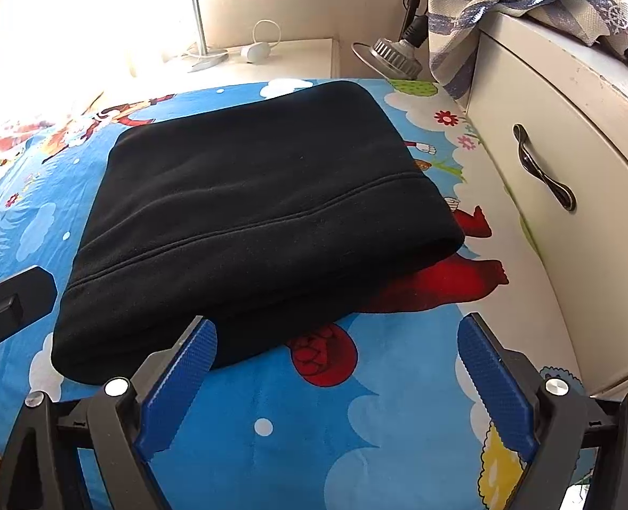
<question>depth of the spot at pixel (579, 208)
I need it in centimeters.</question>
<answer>Estimated at 20.1 centimeters.</answer>
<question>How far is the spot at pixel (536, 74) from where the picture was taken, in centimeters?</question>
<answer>That's 22.8 centimeters.</answer>
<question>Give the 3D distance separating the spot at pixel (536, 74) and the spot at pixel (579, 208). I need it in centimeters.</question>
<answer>They're about 14.1 centimeters apart.</answer>
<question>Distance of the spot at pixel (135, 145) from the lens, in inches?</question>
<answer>It's 12.6 inches away.</answer>
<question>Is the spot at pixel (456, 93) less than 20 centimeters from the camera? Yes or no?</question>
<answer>no</answer>
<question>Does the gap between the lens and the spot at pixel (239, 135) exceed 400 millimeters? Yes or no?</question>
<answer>no</answer>
